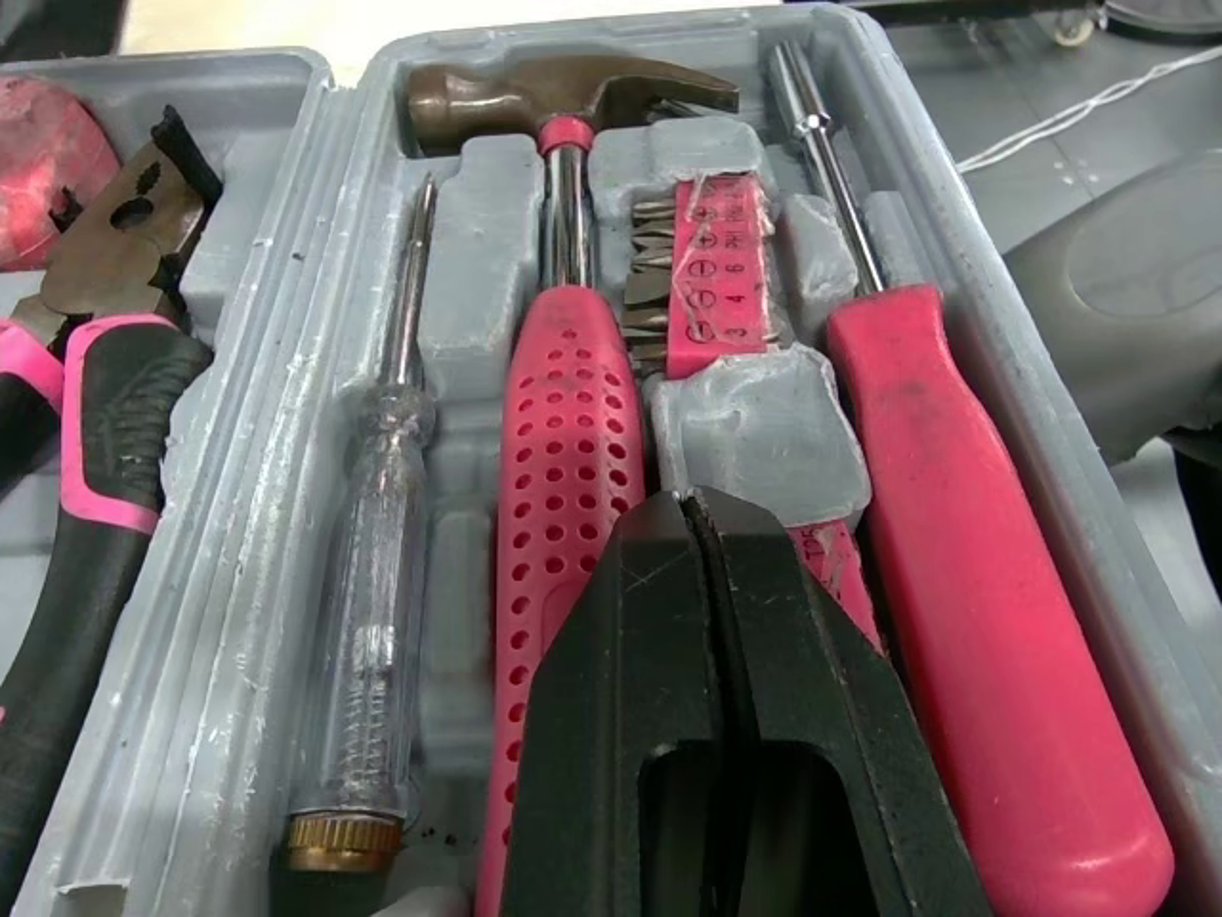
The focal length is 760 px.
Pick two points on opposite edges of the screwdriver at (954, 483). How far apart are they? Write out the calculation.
Physical span ~ 2.1 cm
Endpoints: (867, 519), (1010, 460)
Span in the image = sqrt((1010 - 867)**2 + (519 - 460)**2) = 155 px
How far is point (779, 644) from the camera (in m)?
0.06
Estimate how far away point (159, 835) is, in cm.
8.1
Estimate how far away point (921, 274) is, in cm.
13.6
